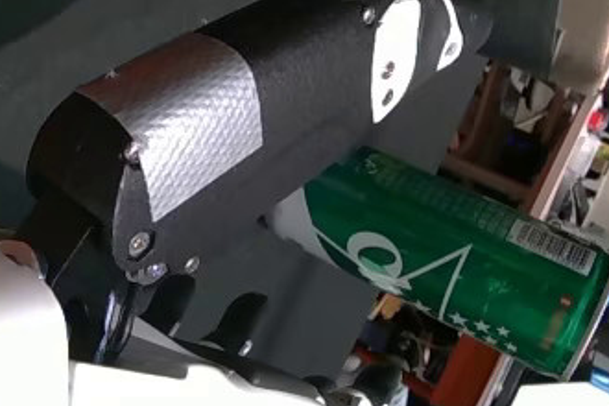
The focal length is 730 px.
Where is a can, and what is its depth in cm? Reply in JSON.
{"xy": [519, 286], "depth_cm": 25.1}
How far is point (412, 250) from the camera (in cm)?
26.9
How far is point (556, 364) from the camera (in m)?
0.252
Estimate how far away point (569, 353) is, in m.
0.249
